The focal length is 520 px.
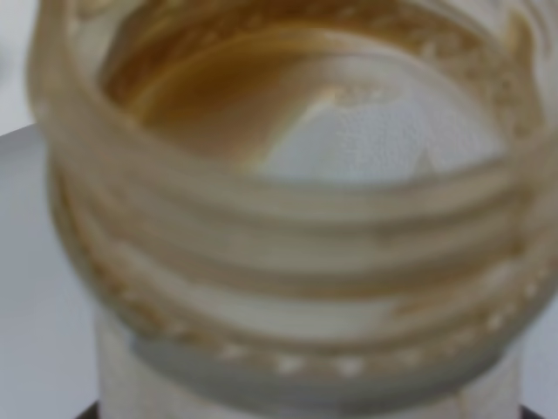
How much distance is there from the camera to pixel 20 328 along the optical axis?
356 millimetres
